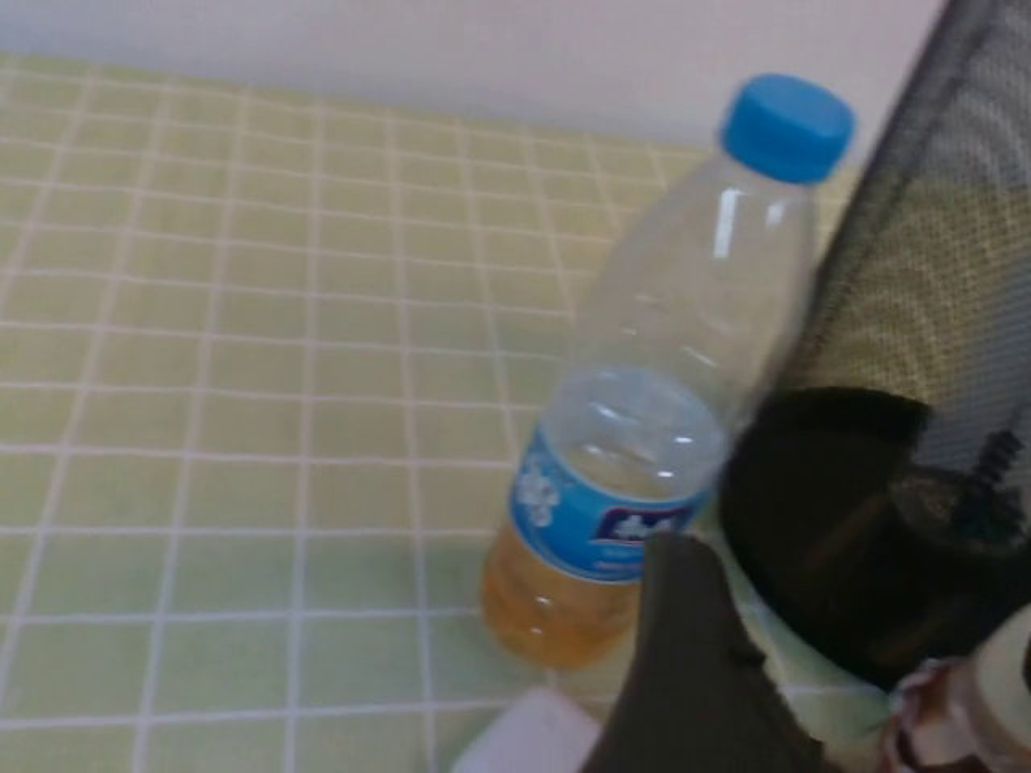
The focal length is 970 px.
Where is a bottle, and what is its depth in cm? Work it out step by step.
Pixel: (693, 310)
Edge pixels: (577, 320), (747, 413)
Size in pixels = sqrt((747 - 577)^2 + (413 - 320)^2) = 194 px
Actual size ≈ 5.8 cm
Depth = focal length * actual size / size in pixels = 970 * 5.8 / 194 = 29.0 cm
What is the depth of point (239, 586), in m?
0.372
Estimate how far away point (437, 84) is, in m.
0.699
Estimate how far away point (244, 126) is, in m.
0.623
